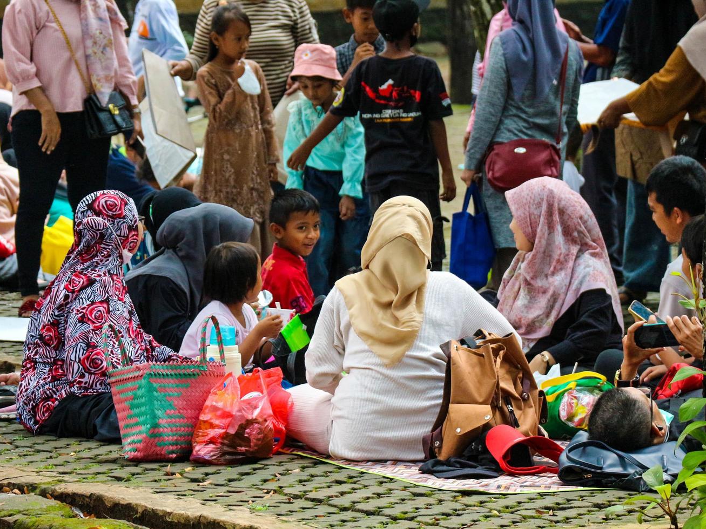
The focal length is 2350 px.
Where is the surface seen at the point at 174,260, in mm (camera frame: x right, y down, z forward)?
(-867, -17, 11447)

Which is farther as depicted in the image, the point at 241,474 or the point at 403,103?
the point at 403,103

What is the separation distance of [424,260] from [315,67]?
20.8 ft

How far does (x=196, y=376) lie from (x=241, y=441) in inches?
15.6

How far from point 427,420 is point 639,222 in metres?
5.98

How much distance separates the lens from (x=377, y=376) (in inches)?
356

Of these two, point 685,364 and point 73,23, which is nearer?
point 685,364

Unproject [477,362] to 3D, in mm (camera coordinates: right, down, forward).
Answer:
(465, 366, 8773)

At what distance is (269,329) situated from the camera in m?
10.5

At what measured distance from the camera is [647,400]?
8607mm

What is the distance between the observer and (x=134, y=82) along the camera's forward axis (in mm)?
14971

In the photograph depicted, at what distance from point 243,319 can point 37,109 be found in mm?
3607

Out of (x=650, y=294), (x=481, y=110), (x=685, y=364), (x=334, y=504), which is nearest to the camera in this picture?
(x=334, y=504)

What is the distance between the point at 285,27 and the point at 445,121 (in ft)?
50.2

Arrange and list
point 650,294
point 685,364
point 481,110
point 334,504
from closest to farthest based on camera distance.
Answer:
point 334,504, point 685,364, point 481,110, point 650,294

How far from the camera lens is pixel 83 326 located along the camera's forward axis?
33.1 feet

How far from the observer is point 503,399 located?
898cm

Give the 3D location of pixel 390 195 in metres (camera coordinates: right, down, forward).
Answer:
(0.22, -0.41, 13.87)

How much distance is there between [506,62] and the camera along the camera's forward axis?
13295mm

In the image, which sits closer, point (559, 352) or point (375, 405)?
point (375, 405)

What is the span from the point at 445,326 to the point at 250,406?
0.82 m

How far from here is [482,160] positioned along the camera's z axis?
13639mm

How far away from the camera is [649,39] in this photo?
14575mm
